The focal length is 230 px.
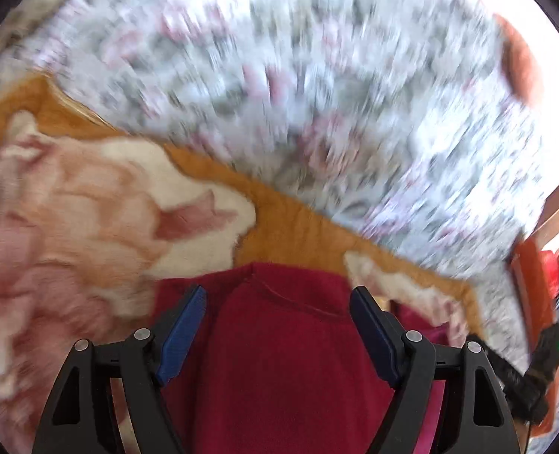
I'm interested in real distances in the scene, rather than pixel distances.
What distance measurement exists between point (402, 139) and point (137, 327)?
1.200 feet

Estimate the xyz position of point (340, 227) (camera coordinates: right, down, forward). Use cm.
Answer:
(8.9, 0.0, 32.9)

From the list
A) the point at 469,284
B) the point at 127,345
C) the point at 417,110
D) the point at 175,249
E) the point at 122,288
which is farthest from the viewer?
the point at 469,284

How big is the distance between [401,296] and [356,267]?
100 mm

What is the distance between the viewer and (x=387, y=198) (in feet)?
1.036

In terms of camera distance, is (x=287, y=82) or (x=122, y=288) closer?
(x=122, y=288)

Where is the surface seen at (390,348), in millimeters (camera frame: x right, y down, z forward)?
(39, 42, 66)

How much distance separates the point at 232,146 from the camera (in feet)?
0.864

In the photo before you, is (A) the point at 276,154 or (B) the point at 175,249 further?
(A) the point at 276,154

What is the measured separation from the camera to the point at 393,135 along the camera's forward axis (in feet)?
0.895

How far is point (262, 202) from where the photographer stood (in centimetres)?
27.2

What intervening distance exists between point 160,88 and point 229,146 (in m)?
0.118

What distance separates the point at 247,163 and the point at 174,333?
0.238m

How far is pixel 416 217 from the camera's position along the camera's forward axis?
339 millimetres

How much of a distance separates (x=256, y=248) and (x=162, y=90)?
0.714 ft

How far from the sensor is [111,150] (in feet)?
0.591

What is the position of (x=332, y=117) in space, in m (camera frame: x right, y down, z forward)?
(0.064, -0.133, 0.253)

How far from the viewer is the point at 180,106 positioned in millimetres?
228

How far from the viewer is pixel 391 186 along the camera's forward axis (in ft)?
1.008

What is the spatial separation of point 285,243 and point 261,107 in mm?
158

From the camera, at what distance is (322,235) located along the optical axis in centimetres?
29.4

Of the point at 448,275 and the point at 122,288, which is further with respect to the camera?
the point at 448,275

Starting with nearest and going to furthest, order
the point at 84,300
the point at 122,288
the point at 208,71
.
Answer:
the point at 84,300 < the point at 122,288 < the point at 208,71
